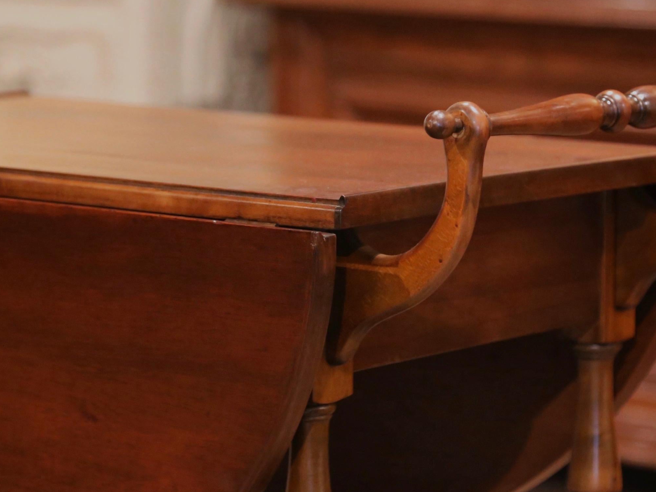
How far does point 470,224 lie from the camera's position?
209 cm

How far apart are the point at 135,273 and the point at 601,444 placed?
642 millimetres

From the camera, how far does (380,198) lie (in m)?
2.12

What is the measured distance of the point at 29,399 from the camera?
239 centimetres

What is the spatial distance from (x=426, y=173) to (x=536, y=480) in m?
0.60

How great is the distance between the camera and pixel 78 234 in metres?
2.30

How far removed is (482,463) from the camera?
2.93m

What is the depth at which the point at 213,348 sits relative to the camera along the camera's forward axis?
2192mm

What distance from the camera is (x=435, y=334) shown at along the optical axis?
239cm

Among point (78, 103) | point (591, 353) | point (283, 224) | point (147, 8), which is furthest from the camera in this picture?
point (147, 8)

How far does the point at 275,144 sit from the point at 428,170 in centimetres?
41

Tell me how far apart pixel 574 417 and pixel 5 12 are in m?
3.06

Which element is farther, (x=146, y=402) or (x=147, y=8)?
(x=147, y=8)

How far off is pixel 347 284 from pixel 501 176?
20cm

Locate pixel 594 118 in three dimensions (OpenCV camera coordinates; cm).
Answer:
(21, -10, 225)

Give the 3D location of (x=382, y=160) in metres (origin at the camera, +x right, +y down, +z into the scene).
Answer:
(0.05, -0.08, 2.56)

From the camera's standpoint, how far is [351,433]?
9.90 feet

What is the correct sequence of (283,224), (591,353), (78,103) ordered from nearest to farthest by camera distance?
1. (283,224)
2. (591,353)
3. (78,103)

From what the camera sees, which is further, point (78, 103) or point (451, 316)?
point (78, 103)

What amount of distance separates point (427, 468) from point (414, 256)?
0.89m

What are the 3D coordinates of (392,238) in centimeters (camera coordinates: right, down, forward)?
(5, -1, 233)

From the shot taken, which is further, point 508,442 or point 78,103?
point 78,103

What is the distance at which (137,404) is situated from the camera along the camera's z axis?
2274mm
